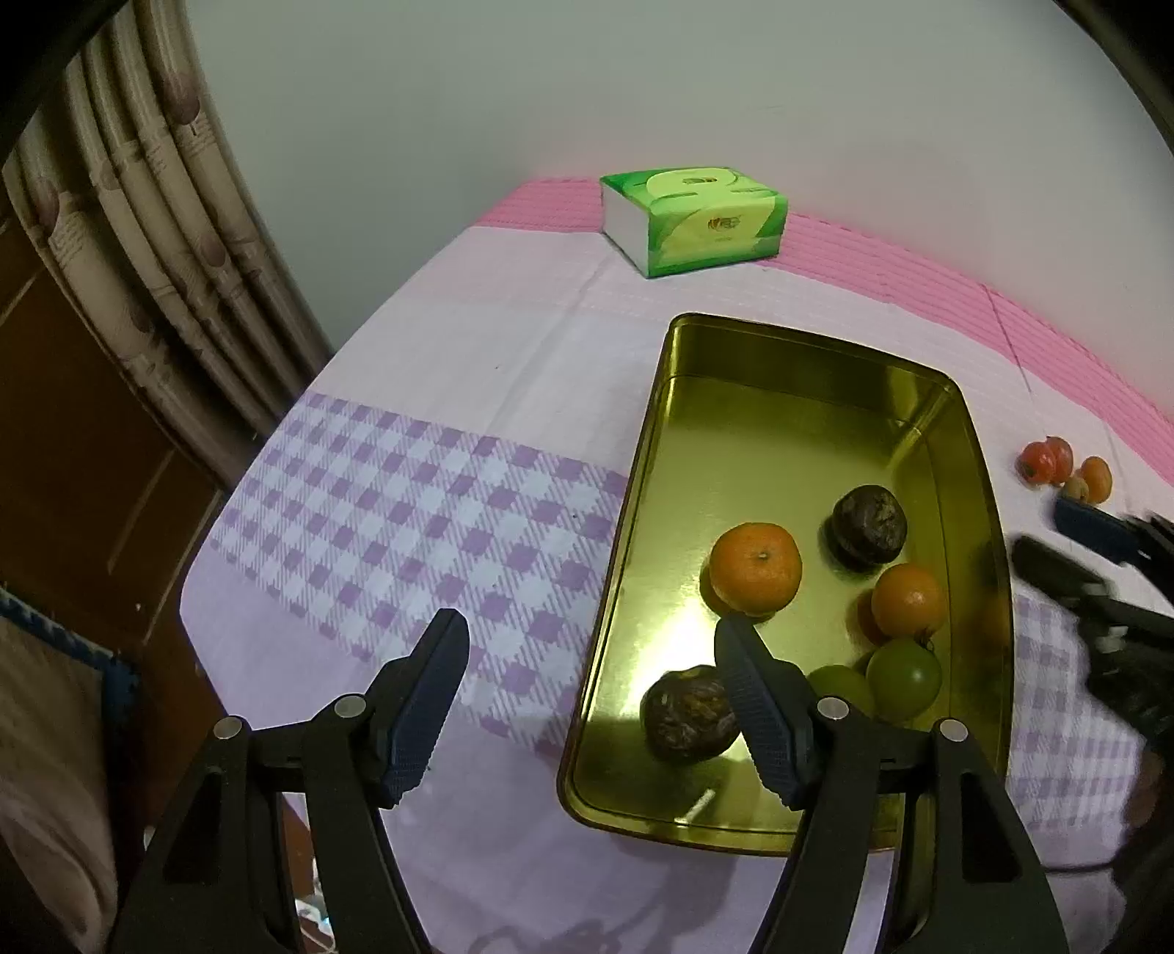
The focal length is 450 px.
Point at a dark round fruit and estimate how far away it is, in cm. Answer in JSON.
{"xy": [687, 717], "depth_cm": 14.3}
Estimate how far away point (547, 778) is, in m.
0.156
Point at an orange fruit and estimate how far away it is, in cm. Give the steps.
Position in the image: (756, 568)
Edges: (755, 522), (755, 616)
Size in the image = 616 - 522 = 94 px
Real size ≈ 3.8 cm
Depth = focal length * real size / size in the image = 450 * 3.8 / 94 = 18.2 cm
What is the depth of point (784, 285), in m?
0.310
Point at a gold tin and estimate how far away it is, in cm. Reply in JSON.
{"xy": [764, 422], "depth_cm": 23.5}
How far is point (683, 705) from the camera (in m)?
0.146
